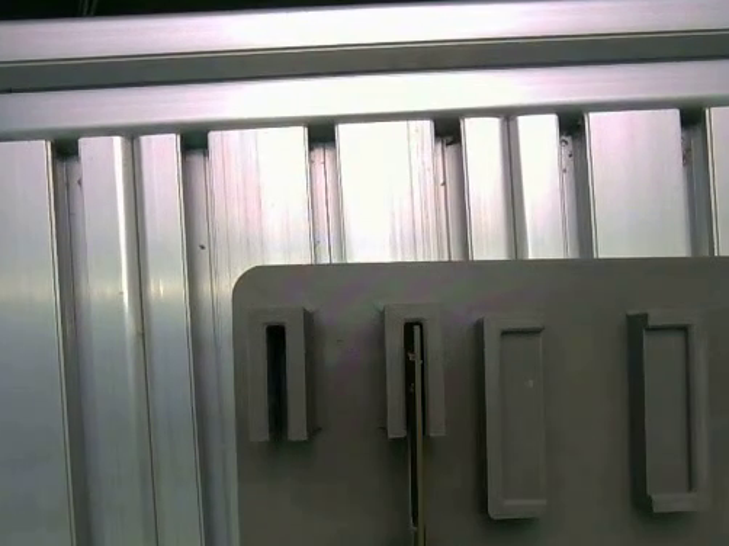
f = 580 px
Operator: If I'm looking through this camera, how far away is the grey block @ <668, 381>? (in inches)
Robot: The depth is 6.6 in.
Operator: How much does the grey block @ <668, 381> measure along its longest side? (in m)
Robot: Around 0.058 m, longest side.
